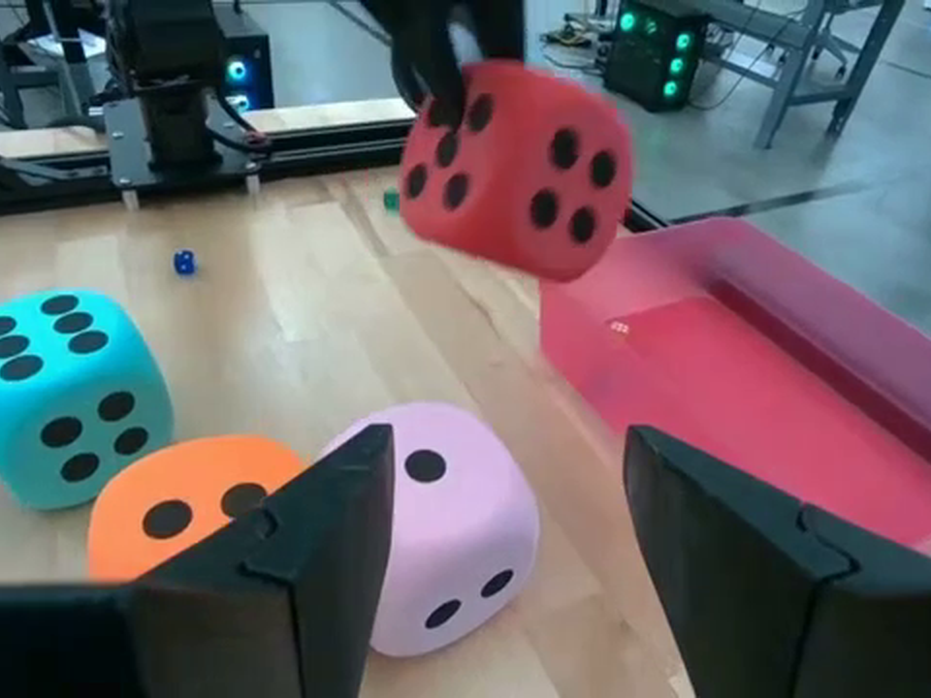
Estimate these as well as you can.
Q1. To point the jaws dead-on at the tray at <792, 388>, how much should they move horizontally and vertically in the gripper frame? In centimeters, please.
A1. 21.9 cm to the right, 12.6 cm down

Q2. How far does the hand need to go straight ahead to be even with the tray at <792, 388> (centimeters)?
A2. Approx. 30.0 cm

